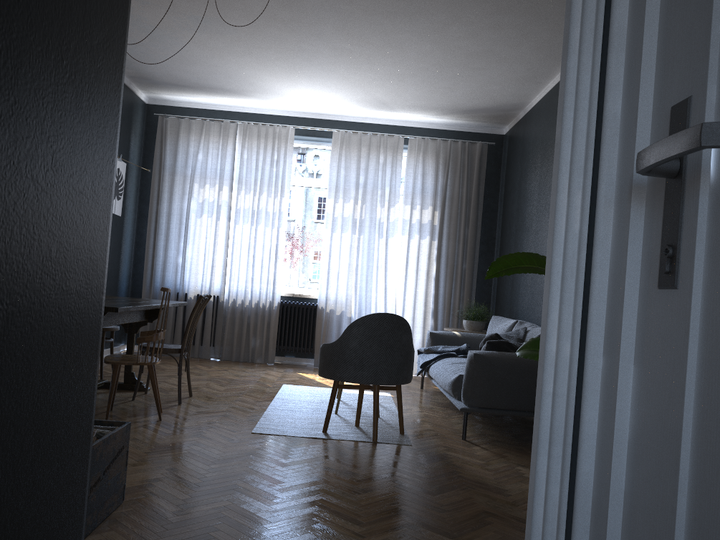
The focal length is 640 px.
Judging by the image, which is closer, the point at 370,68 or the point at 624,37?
the point at 624,37

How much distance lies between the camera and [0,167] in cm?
135

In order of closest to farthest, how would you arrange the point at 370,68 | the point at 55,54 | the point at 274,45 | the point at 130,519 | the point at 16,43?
the point at 16,43 < the point at 55,54 < the point at 130,519 < the point at 274,45 < the point at 370,68

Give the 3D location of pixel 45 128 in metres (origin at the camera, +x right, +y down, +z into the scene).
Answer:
(-0.76, -0.34, 1.54)

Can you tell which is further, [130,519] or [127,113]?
[127,113]

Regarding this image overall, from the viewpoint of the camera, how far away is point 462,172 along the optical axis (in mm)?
7471

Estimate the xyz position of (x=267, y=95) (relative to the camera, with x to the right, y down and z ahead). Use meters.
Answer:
(-1.02, -1.93, 7.05)

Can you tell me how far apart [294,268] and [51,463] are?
6099mm

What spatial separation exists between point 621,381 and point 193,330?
439 cm

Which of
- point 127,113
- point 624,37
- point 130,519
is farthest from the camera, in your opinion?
point 127,113

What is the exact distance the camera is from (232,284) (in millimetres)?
7332

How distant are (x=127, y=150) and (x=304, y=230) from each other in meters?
2.20

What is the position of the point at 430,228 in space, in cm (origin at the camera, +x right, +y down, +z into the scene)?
(83, -49, 745)

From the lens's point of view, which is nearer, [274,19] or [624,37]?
[624,37]

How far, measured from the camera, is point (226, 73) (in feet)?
21.0

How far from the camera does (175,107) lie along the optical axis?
7.60 m

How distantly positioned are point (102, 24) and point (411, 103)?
5.36 m

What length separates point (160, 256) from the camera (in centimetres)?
740

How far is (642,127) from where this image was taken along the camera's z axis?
0.78m

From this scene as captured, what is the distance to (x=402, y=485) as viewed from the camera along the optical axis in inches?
121

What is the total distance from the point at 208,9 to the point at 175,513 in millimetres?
3870

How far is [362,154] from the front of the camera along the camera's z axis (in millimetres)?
7456

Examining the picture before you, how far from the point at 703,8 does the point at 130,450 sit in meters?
3.30
